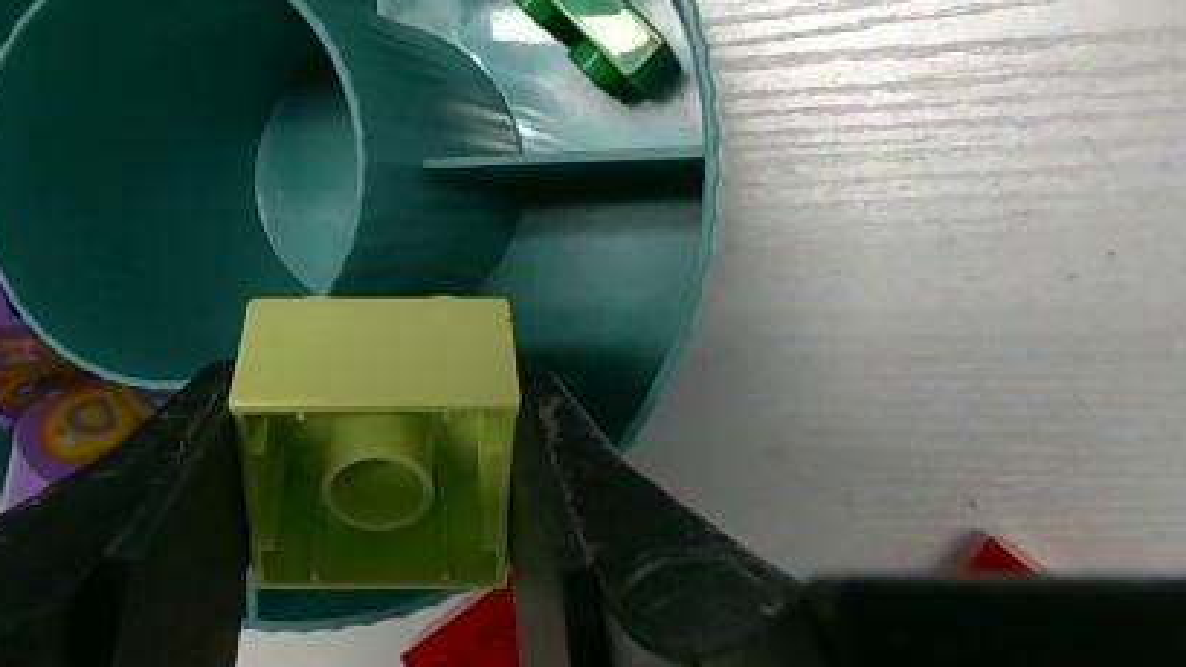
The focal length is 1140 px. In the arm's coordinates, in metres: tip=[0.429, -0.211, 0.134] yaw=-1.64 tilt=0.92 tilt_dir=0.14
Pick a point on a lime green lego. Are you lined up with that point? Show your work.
Lime green lego: pixel (372, 407)
Where the gripper would land if it went straight down: (384, 394)
Error right in the picture ≈ 0.005 m
Error up in the picture ≈ 0.001 m
Picture right, in the arm's axes = (cos(yaw), sin(yaw)) = (cos(-1.64), sin(-1.64)) = (-0.069, -0.998)
Picture up, in the arm's axes = (-sin(yaw), cos(yaw)) = (0.998, -0.069)
Move = error right · picture right + error up · picture up = 0.005 · (-0.069, -0.998) + 0.001 · (0.998, -0.069) = (0.001, -0.005) m
Goal = tip + move = (0.429, -0.211) + (0.001, -0.005) = (0.430, -0.216) m
Length of the move = √(0.001² + (-0.005)²) = 0.005 m
Lined up (within 0.02 m)? 0.005 < 0.02, so yes
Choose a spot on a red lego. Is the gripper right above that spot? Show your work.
Red lego: pixel (462, 659)
Where the gripper would land if it went straight down: (384, 394)
Error right in the picture ≈ -0.015 m (measured in the arm's xy plane; from this camera angle, the point appears right of the landing spot)
Error up in the picture ≈ -0.070 m
Picture right, in the arm's axes = (cos(yaw), sin(yaw)) = (cos(-1.64), sin(-1.64)) = (-0.069, -0.998)
Picture up, in the arm's axes = (-sin(yaw), cos(yaw)) = (0.998, -0.069)
Move = error right · picture right + error up · picture up = -0.015 · (-0.069, -0.998) + (-0.070) · (0.998, -0.069) = (-0.069, 0.020) m
Goal = tip + move = (0.429, -0.211) + (-0.069, 0.020) = (0.360, -0.191) m
Length of the move = √((-0.069)² + 0.020²) = 0.072 m
Lined up (within 0.02 m)? 0.072 ≥ 0.02, so no
